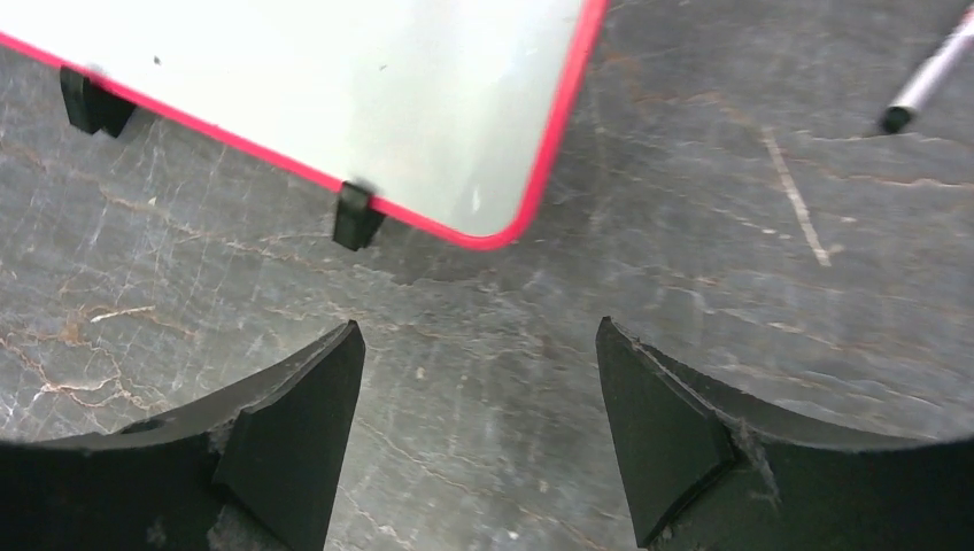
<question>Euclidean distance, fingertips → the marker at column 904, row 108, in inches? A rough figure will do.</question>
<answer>~9 inches</answer>
